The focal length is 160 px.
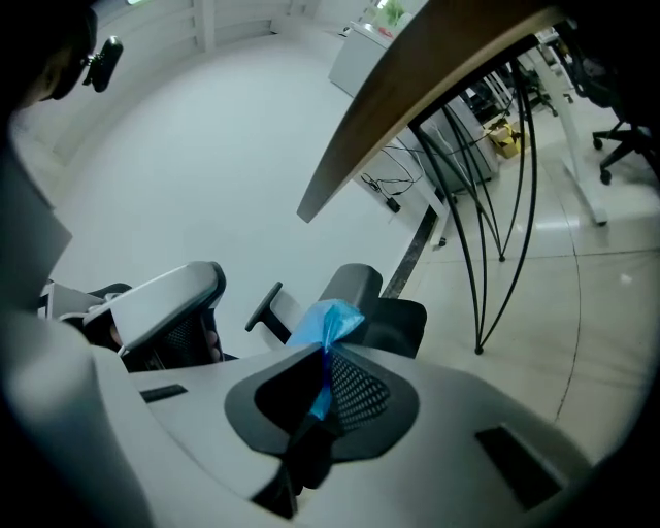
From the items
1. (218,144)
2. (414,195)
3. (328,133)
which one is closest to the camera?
(218,144)

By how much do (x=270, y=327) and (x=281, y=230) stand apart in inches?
17.19

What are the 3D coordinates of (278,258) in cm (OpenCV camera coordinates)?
(-23.1, -1.7, 70.2)

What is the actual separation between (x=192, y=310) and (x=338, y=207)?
0.830 meters

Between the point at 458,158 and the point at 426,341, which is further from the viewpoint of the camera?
the point at 458,158

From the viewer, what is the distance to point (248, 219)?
660 mm

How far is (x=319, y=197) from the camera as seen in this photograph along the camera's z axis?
17.2 cm

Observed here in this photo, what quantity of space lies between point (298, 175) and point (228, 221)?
1.381ft

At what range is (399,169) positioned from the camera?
0.931 m

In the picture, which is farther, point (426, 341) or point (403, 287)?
point (403, 287)

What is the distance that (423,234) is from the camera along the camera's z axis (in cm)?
103.3

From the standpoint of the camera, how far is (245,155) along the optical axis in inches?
25.73

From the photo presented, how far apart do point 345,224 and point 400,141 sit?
947 millimetres

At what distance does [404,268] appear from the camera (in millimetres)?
944

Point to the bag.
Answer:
[328,323]

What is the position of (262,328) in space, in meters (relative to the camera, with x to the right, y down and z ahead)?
(-0.305, 0.307, 0.652)

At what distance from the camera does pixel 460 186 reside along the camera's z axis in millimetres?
981

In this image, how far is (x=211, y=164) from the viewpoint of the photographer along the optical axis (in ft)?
1.945
